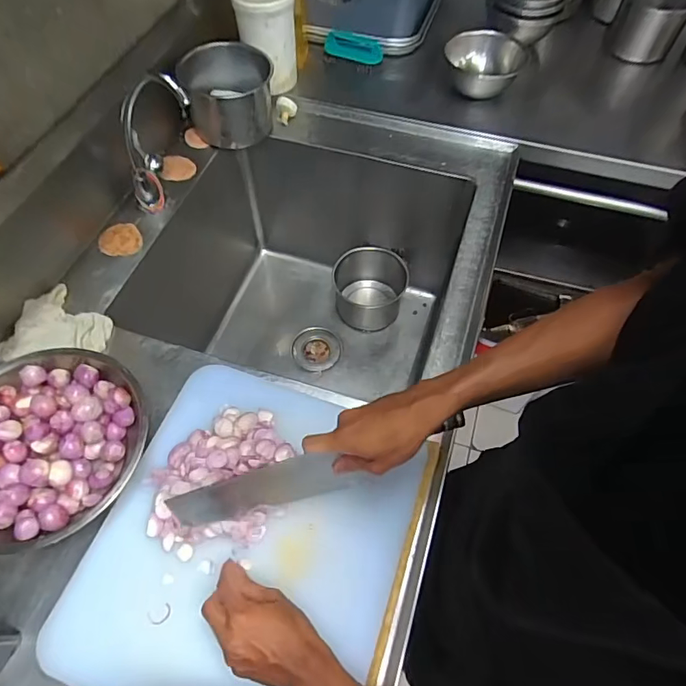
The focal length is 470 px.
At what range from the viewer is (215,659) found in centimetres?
48.7

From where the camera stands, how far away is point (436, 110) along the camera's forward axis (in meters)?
1.18

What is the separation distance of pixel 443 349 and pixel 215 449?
1.181 ft

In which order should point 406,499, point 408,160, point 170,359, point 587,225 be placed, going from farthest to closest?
point 587,225 → point 408,160 → point 170,359 → point 406,499

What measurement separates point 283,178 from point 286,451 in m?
0.67

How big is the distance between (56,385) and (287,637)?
437mm

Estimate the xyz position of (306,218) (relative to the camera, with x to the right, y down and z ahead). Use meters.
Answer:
(-0.086, -0.288, 1.107)

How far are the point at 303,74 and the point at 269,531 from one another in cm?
101.8

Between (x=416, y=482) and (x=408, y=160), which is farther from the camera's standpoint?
(x=408, y=160)

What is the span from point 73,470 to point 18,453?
70 mm

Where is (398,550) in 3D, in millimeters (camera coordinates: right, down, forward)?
(66, 247, 543)

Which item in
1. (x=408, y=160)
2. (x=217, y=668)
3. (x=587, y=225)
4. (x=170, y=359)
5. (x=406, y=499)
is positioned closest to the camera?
(x=217, y=668)

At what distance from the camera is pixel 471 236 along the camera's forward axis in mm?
824

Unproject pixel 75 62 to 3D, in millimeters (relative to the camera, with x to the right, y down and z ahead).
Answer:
(-432, -452, 773)

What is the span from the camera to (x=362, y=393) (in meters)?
1.07

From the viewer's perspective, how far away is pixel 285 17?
884mm

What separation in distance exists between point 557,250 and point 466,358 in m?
0.99

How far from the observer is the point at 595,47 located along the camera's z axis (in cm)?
110.9

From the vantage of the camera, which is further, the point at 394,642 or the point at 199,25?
the point at 199,25

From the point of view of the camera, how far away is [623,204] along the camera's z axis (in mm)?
1002

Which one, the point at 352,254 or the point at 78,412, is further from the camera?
the point at 352,254

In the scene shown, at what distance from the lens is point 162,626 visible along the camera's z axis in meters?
0.49

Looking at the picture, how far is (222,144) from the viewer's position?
94.1cm
